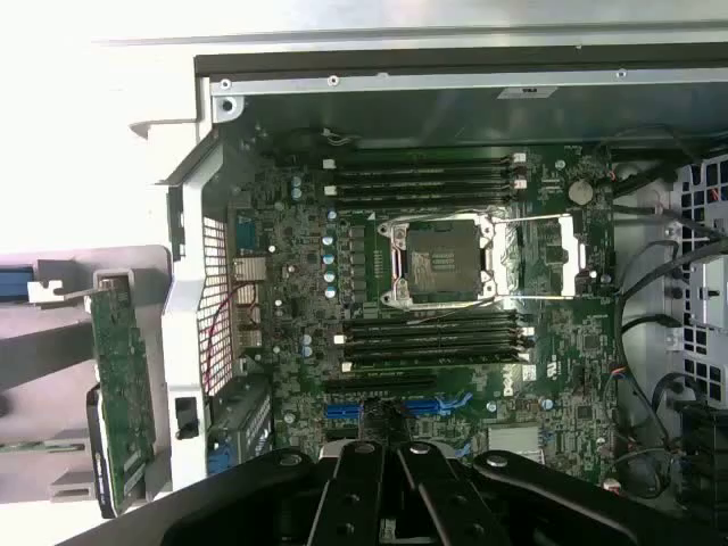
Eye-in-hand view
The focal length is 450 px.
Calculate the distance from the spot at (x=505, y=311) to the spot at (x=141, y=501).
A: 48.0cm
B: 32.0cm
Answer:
B: 32.0cm
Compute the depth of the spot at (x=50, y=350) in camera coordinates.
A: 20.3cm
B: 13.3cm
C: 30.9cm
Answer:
C: 30.9cm
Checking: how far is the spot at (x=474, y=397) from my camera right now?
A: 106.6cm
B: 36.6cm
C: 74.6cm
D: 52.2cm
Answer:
B: 36.6cm
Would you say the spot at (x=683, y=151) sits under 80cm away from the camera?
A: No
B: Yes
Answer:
B: Yes
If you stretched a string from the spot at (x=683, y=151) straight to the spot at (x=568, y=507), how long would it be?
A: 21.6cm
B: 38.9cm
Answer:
B: 38.9cm
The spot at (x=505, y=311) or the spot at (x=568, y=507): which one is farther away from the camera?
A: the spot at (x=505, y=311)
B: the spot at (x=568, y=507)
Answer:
A: the spot at (x=505, y=311)
